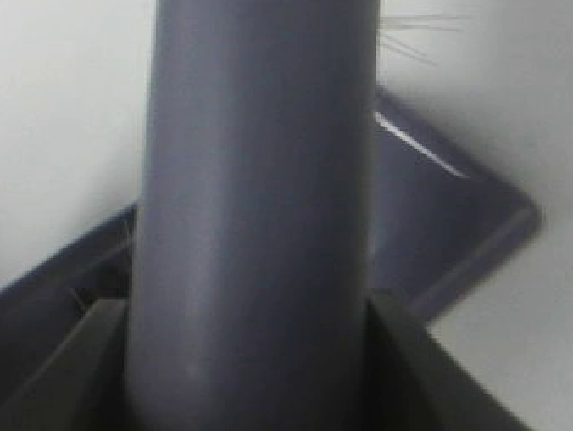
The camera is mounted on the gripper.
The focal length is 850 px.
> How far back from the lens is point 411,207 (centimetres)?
~29.0 centimetres.
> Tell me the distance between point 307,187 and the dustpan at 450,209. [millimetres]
~203 millimetres.
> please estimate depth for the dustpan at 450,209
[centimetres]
~28.6 centimetres.
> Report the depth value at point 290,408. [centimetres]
~9.0 centimetres.
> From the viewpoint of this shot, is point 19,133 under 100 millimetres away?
No.
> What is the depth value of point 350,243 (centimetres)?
~9.3 centimetres.
